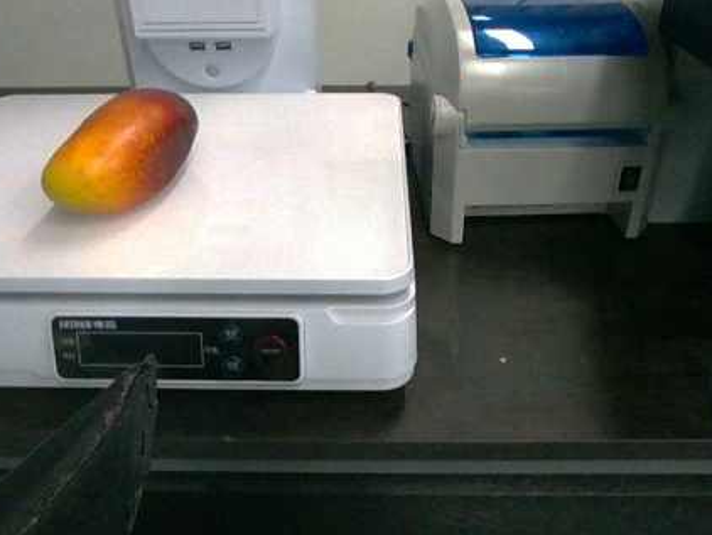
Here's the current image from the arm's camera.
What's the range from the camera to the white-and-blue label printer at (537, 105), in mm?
481 mm.

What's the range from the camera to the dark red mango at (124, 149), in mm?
382 mm.

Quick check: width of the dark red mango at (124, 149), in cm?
5.9 cm.

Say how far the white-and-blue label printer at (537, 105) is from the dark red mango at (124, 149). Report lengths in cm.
27.9 cm.

